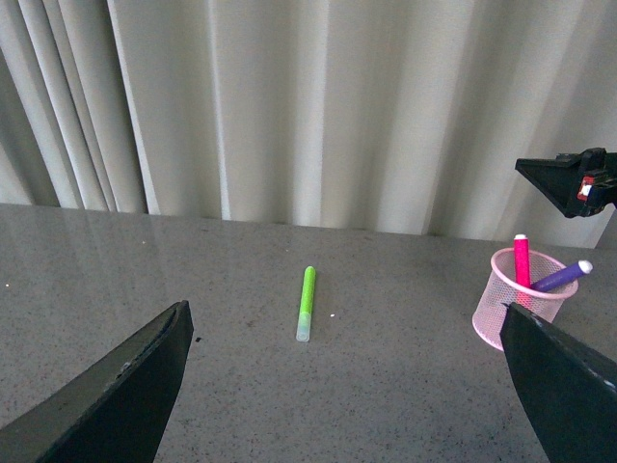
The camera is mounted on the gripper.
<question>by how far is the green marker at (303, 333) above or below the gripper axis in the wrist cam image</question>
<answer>down 10.2 inches</answer>
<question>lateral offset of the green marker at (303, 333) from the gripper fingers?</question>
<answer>left 0.6 inches</answer>
